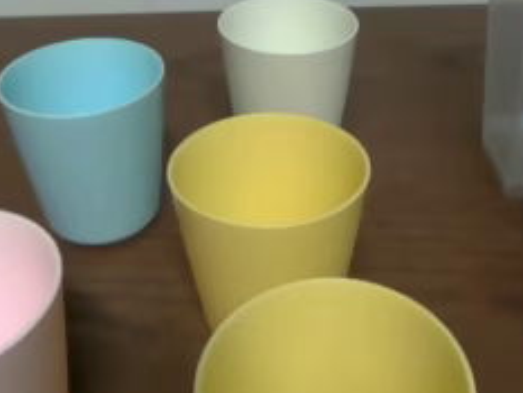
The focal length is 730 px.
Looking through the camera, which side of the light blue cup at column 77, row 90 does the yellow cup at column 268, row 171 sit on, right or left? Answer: right
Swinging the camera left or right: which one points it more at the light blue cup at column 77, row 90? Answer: left
